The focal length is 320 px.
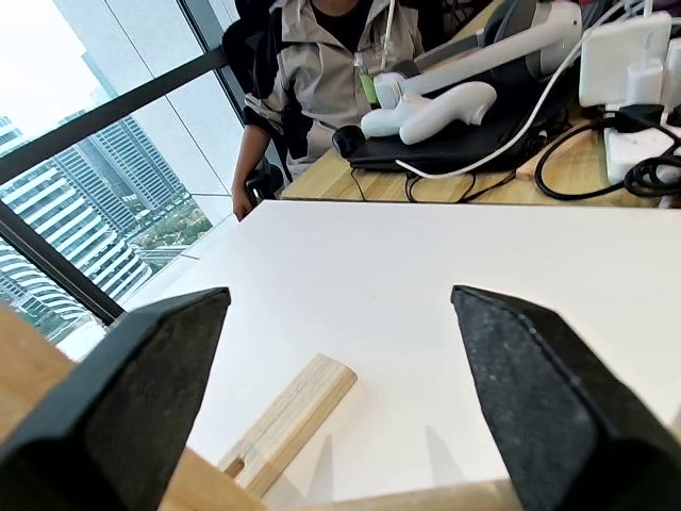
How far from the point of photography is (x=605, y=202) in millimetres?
308

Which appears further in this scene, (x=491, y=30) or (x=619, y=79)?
(x=491, y=30)

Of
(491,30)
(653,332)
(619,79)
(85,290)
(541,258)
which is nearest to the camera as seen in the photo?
(653,332)

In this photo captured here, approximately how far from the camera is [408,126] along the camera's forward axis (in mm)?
476

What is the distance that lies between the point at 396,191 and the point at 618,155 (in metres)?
0.24

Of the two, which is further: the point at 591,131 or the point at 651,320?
the point at 591,131

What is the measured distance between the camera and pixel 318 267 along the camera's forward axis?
390 millimetres

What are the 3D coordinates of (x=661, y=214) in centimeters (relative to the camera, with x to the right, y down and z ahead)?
(27.2, -5.2, 27.0)

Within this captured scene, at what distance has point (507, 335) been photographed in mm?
72

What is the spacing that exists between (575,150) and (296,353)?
39.3cm

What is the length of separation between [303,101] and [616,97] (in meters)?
0.78

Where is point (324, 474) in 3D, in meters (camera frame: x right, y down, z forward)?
(-0.011, 0.132, 0.216)

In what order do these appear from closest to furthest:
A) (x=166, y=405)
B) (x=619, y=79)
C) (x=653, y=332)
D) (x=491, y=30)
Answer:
1. (x=166, y=405)
2. (x=653, y=332)
3. (x=619, y=79)
4. (x=491, y=30)

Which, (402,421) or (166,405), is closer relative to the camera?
(166,405)

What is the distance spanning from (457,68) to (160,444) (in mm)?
556

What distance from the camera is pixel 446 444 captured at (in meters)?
0.20

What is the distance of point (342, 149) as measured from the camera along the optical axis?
62.0 cm

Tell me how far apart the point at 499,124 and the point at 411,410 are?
1.340ft

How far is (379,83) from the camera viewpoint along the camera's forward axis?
1.784 feet

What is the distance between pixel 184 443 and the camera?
76 mm

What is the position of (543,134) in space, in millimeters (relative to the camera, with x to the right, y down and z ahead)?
(254, -176, 405)

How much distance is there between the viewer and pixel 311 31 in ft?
2.77

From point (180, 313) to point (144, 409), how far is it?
21mm
